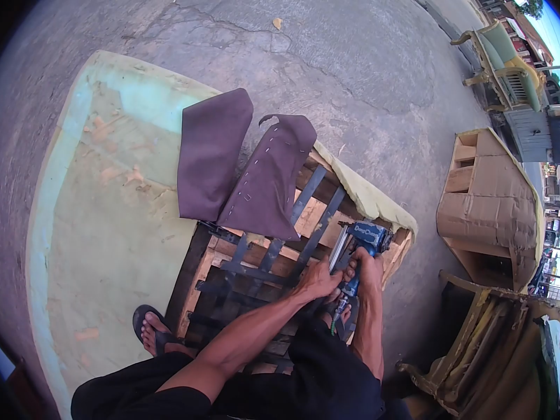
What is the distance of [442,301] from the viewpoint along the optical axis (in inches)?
36.92

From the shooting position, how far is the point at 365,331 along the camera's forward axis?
355 mm

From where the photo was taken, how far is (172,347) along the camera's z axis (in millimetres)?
403

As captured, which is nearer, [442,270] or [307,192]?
[307,192]

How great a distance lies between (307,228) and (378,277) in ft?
0.712

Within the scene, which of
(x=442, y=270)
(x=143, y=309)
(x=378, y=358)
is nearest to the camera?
(x=378, y=358)

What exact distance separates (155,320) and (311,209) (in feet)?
1.605

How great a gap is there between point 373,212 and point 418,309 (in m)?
0.789

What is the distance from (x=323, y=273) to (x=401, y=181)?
60.0cm

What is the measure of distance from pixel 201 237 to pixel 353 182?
450 millimetres

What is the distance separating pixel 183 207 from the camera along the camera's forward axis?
41.3 cm

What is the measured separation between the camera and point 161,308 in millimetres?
442

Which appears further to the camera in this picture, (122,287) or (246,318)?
(122,287)

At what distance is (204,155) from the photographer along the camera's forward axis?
1.389 ft

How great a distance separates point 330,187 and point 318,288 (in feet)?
1.010

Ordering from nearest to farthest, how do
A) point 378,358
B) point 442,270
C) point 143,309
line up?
point 378,358 → point 143,309 → point 442,270

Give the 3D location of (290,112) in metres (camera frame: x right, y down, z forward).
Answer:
(0.033, -0.330, 0.671)

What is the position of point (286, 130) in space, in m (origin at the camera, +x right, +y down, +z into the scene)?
(0.014, -0.177, 0.455)

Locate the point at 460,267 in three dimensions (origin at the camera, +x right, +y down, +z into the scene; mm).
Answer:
(1171, 367, 994)

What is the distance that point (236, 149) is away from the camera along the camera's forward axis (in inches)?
18.25

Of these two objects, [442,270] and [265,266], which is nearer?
[265,266]

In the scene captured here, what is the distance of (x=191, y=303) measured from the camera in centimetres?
47.1

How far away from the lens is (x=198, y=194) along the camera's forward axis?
0.434 meters
